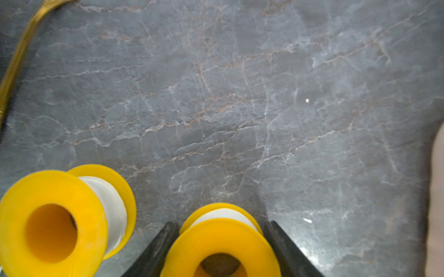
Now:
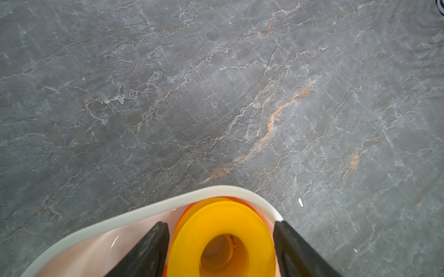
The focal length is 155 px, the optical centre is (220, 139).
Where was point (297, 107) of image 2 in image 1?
out of view
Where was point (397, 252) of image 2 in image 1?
out of view
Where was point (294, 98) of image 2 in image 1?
out of view
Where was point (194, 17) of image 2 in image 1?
out of view
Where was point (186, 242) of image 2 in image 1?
moved
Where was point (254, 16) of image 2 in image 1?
out of view
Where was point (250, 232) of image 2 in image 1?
moved
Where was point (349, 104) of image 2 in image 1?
out of view
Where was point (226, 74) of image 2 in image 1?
out of view
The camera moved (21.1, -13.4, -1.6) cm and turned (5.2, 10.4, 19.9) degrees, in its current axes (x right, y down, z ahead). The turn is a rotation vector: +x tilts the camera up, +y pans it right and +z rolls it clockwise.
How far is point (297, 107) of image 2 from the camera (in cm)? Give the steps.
In image 1: out of view, so can't triangulate
Depth by eye ≈ 18.7 cm
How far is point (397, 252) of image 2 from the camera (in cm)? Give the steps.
In image 1: out of view, so can't triangulate
Depth by eye ≈ 18.3 cm
